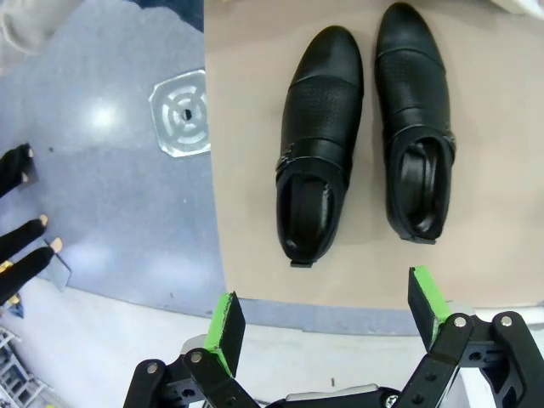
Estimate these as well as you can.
The spot at x=216, y=232 lies at roughly 1.51 m from the camera.
From the camera's viewpoint, the closer of the spot at x=64, y=243 and the spot at x=263, y=259 is the spot at x=263, y=259.
The spot at x=422, y=21 sits 0.28 m from the camera.
